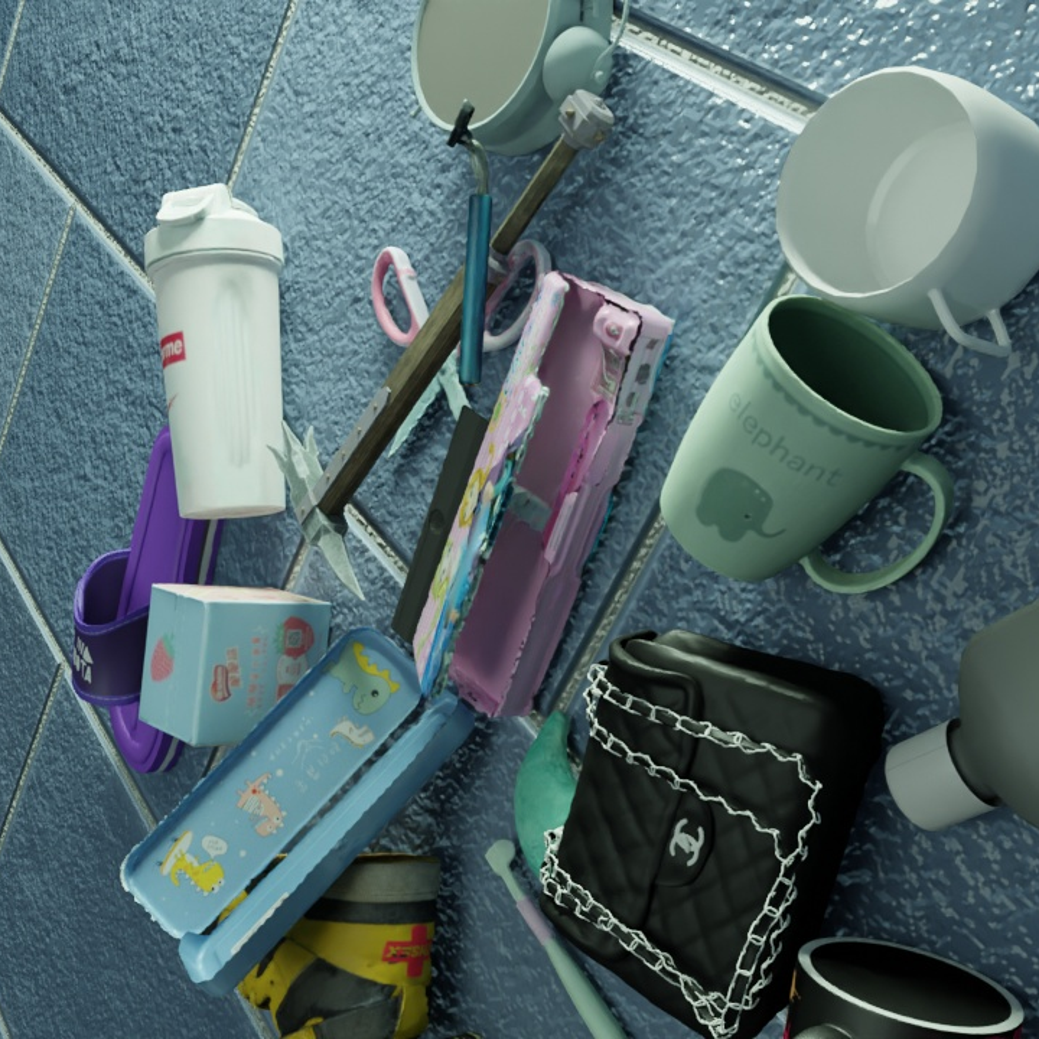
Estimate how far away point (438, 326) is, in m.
0.732
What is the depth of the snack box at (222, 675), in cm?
86.3
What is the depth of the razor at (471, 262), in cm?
69.4
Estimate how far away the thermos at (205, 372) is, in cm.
90.2
